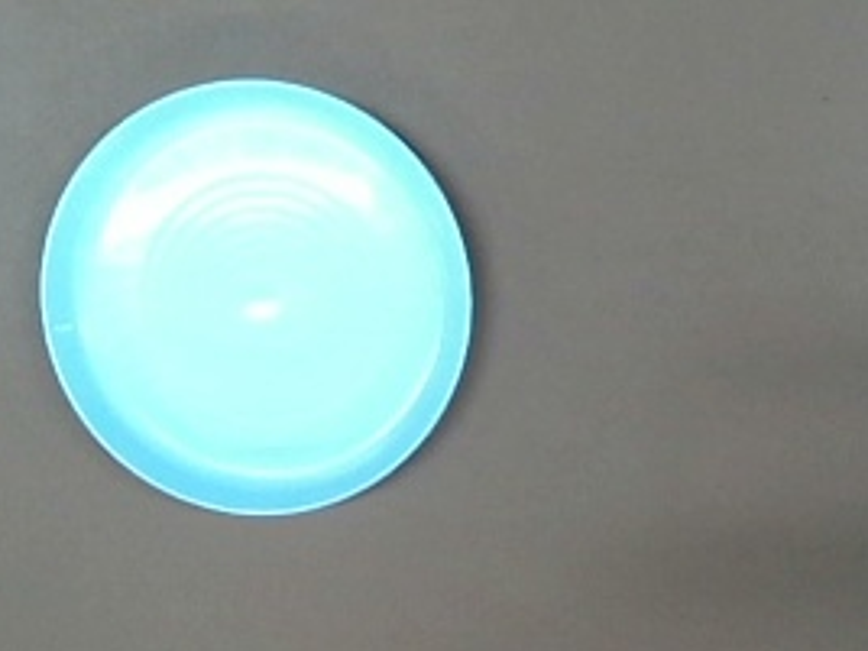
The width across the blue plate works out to 7.3 inches.
